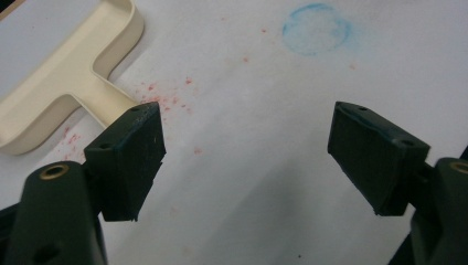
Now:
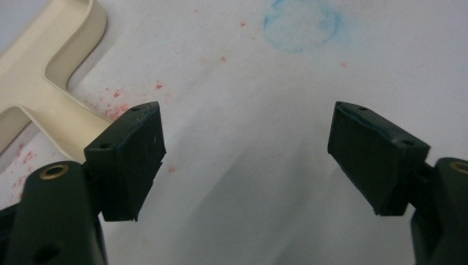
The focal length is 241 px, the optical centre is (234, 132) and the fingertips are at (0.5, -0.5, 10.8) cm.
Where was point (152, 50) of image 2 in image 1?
[183, 51]
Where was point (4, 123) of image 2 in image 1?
[56, 108]
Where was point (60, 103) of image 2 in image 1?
[105, 93]
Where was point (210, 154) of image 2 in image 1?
[231, 139]
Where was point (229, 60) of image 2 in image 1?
[250, 60]
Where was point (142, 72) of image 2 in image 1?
[174, 69]
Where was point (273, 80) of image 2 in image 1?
[289, 78]
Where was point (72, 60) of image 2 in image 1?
[114, 57]
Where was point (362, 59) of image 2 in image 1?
[369, 62]
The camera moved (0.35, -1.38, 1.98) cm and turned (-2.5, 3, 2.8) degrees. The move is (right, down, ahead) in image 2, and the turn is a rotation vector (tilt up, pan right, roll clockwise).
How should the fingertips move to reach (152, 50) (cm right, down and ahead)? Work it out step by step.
In image 1: (183, 51)
Lens distortion: small, but the parallax is too slight for a reliable depth
Estimated depth ≈ 17.2 cm
Right of the camera = (x - centre x) × depth / focal length = (152 - 234) × 17.2 / 241 = -5.9 cm
Down from the camera = (y - centre y) × depth / focal length = (50 - 132) × 17.2 / 241 = -5.9 cm
From the fingertips = (right, down, depth) - fingertips = (-5.9, -5.9, 17.2) - (0.5, -0.5, 10.8) = (-6.4, -5.4, 6.4) cm
Would closing now pinch that exact spot? no
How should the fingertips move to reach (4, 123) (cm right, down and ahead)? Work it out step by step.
In image 1: (56, 108)
Lens distortion: small
Without the rotation = (56, 108) rotated by (2.5, -3, -2.8) degrees = (34, 106)
Disparity in x = 34 - 4 = 30 px
Pixels from centre = 34 - 234 = -200 px
Depth = (focal length × move right - pixels from centre × move ahead) / disparity = (241 × 0.35 - (-200) × 1.98) / 30 = (84.35 - (-396)) / 30 = 480.35 / 30 = 16.0 cm
Right of the camera ≈ -15.4 cm
Down from the camera ≈ -0.7 cm
From the fingertips = (right, down, depth) - fingertips = (-15.4, -0.7, 16.0) - (0.5, -0.5, 10.8) = (-15.9, -0.2, 5.2) cm
Would closing now pinch that exact spot? no
